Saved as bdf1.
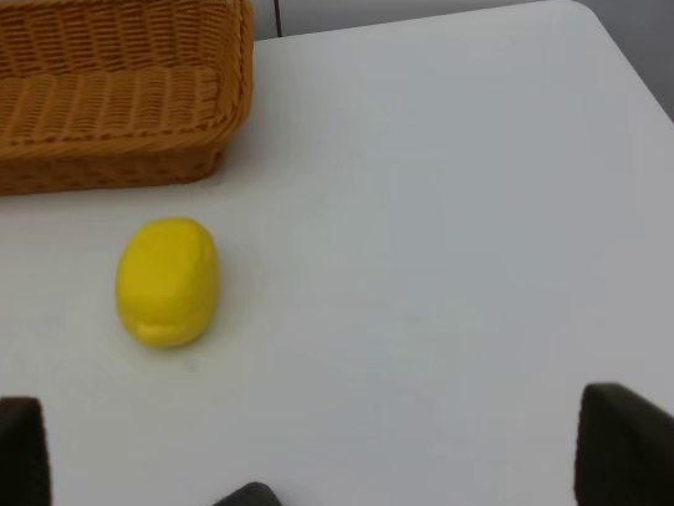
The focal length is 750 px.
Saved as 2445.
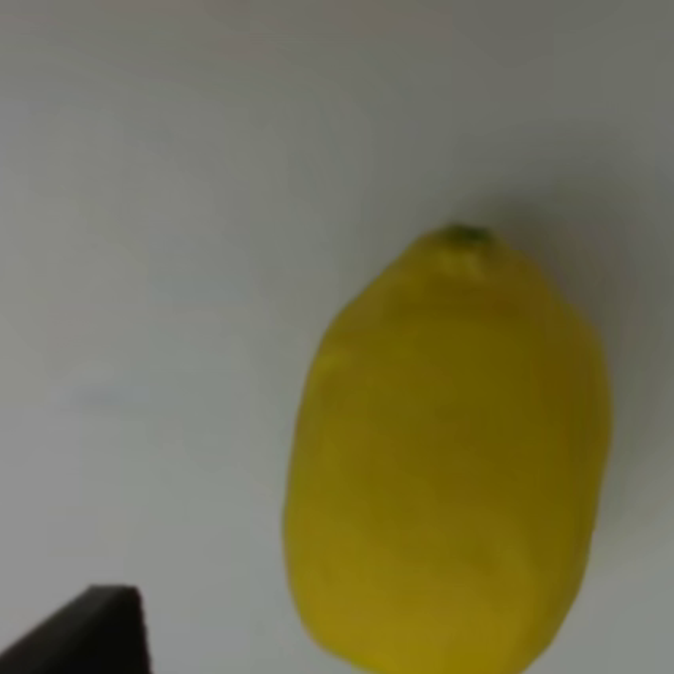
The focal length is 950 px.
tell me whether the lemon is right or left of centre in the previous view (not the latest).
left
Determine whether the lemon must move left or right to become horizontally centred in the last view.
left
